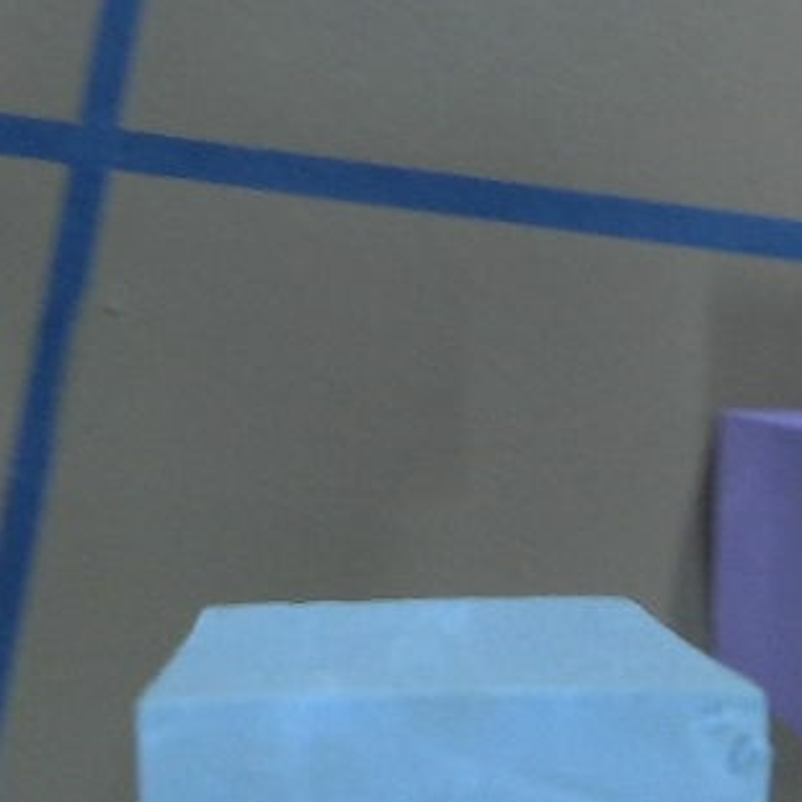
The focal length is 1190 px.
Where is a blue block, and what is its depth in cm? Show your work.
Location: (511, 749)
Endpoints: (140, 750), (767, 750)
Size in pixels = 767 - 140 = 627 px
Physical size ~ 6.7 cm
Depth = focal length * physical size / size in pixels = 1190 * 6.7 / 627 = 12.7 cm
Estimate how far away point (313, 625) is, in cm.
15.7
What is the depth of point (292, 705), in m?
0.129
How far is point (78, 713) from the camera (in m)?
0.276
